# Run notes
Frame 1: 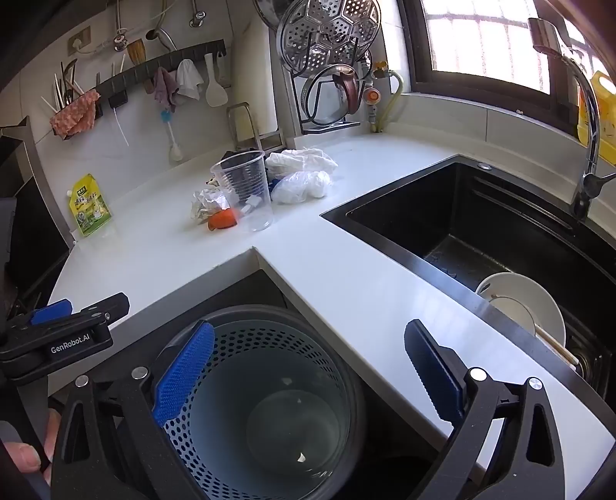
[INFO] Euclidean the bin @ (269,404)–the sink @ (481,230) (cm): 60
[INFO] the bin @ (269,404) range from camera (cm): 41
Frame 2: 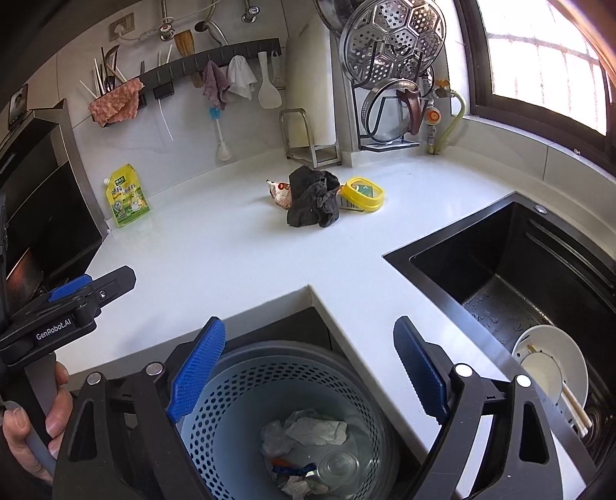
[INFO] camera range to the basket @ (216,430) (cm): 27
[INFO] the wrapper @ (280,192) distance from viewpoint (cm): 46
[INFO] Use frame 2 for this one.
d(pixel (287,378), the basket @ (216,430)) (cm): 14
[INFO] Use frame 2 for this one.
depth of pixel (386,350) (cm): 18
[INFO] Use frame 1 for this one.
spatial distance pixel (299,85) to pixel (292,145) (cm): 17
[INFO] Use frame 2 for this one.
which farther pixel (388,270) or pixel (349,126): pixel (349,126)
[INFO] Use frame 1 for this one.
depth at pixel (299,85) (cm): 49
